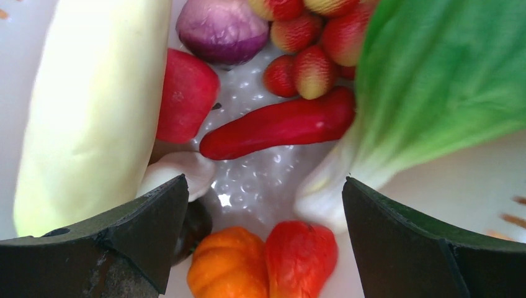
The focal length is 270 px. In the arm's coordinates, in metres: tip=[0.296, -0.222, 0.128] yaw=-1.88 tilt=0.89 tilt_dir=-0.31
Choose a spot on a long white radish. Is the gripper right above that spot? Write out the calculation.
Long white radish: at (95, 103)
Where the gripper would land: (265, 168)
Offset right in the image ≈ -0.084 m
Offset up in the image ≈ 0.040 m
Image right, in the arm's axes = (cos(yaw), sin(yaw)) = (cos(-1.88), sin(-1.88)) = (-0.304, -0.953)
Image up, in the arm's axes = (-sin(yaw), cos(yaw)) = (0.953, -0.304)
Move = offset right × image right + offset up × image up = -0.084 × (-0.304, -0.953) + 0.040 × (0.953, -0.304) = (0.064, 0.068) m
New position = tip + move = (0.296, -0.222) + (0.064, 0.068) = (0.360, -0.154) m
Distance to move = √(0.064² + 0.068²) = 0.093 m
Lined up (within 0.02 m)? 0.093 ≥ 0.02, so no
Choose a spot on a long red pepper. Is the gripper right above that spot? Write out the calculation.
Long red pepper: at (300, 121)
Where the gripper would land: (265, 168)
Offset right in the image ≈ 0.029 m
Offset up in the image ≈ 0.042 m
Image right, in the arm's axes = (cos(yaw), sin(yaw)) = (cos(-1.88), sin(-1.88)) = (-0.304, -0.953)
Image up, in the arm's axes = (-sin(yaw), cos(yaw)) = (0.953, -0.304)
Move = offset right × image right + offset up × image up = 0.029 × (-0.304, -0.953) + 0.042 × (0.953, -0.304) = (0.031, -0.040) m
New position = tip + move = (0.296, -0.222) + (0.031, -0.040) = (0.327, -0.262) m
Distance to move = √(0.031² + (-0.040)²) = 0.051 m
Lined up (within 0.02 m)? 0.051 ≥ 0.02, so no
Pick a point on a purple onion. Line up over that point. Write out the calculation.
Purple onion: at (221, 31)
Where the gripper would land: (265, 168)
Offset right in the image ≈ -0.032 m
Offset up in the image ≈ 0.104 m
Image right, in the arm's axes = (cos(yaw), sin(yaw)) = (cos(-1.88), sin(-1.88)) = (-0.304, -0.953)
Image up, in the arm's axes = (-sin(yaw), cos(yaw)) = (0.953, -0.304)
Move = offset right × image right + offset up × image up = -0.032 × (-0.304, -0.953) + 0.104 × (0.953, -0.304) = (0.109, -0.001) m
New position = tip + move = (0.296, -0.222) + (0.109, -0.001) = (0.405, -0.223) m
Distance to move = √(0.109² + (-0.001)²) = 0.109 m
Already lined up (within 0.02 m)? 0.109 ≥ 0.02, so no
